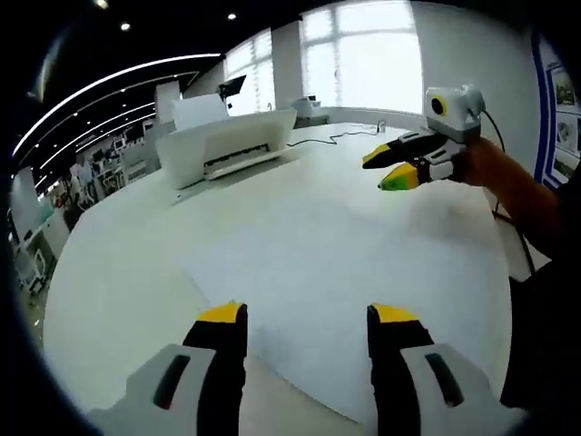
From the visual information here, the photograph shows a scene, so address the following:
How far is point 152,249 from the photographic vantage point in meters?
0.219

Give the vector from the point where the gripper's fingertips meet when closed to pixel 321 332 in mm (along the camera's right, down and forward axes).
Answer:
(16, 37, 3)

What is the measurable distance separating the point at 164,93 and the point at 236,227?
19.183 feet

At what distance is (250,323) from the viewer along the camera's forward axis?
0.136m

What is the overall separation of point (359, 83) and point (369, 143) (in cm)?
196.0

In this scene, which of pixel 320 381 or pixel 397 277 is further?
pixel 397 277

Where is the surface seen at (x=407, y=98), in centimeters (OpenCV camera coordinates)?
(124.3, -143.7, 171.7)

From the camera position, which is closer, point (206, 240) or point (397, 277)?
point (397, 277)

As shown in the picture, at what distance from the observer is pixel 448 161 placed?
0.172 m

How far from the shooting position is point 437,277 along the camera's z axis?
15.6 centimetres

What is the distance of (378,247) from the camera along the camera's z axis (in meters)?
0.205

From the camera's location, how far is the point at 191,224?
27.0 centimetres

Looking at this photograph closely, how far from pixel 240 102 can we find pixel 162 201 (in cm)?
404.4

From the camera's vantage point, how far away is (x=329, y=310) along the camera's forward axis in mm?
145

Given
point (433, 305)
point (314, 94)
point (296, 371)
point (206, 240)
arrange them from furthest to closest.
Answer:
point (314, 94) > point (206, 240) > point (433, 305) > point (296, 371)

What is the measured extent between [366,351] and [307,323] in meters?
0.052

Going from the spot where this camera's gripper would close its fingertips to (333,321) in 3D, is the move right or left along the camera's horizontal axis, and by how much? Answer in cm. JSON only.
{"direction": "right", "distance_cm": 2.6}

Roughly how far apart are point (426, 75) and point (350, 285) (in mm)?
2511

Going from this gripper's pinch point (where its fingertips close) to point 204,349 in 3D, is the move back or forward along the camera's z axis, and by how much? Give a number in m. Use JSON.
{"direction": "back", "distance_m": 0.068}

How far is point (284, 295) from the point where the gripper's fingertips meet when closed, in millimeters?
44

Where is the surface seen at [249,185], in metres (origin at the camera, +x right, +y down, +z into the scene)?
(-0.115, -0.069, 0.390)

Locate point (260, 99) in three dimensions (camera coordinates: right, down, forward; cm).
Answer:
(-80.7, -224.6, 305.8)

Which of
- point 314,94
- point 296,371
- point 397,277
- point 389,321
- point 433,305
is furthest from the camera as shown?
point 314,94

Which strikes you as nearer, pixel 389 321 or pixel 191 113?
pixel 389 321

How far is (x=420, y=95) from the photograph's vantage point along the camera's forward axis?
1.590 meters

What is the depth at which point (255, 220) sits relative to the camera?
0.271 meters

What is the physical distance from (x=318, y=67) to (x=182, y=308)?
10.097ft
